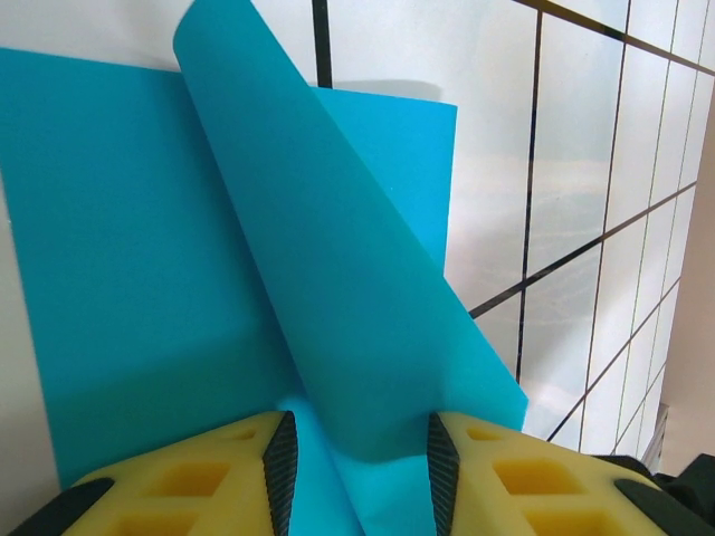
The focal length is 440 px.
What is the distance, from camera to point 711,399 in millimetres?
551

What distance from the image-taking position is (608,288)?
26.9 centimetres

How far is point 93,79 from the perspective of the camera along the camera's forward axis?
0.061m

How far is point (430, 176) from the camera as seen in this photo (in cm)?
11.9

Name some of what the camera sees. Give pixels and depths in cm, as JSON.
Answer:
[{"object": "paper", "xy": [135, 223], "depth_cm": 6.8}]

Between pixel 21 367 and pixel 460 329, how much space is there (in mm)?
71

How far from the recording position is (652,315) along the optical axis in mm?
389

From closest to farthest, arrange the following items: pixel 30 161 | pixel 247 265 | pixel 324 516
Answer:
pixel 30 161
pixel 247 265
pixel 324 516

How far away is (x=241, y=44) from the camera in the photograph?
6.5 centimetres

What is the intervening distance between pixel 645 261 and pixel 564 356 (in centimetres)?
15.7

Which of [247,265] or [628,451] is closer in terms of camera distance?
[247,265]

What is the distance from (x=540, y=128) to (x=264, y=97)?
0.425ft

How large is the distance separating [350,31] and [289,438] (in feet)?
0.277

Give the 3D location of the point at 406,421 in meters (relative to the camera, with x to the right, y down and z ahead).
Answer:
(0.010, 0.030, 0.089)

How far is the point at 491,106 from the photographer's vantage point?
137 mm

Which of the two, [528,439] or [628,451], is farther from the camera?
[628,451]

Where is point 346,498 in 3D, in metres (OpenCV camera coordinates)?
(-0.002, 0.056, 0.108)

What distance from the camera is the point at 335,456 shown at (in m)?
0.093
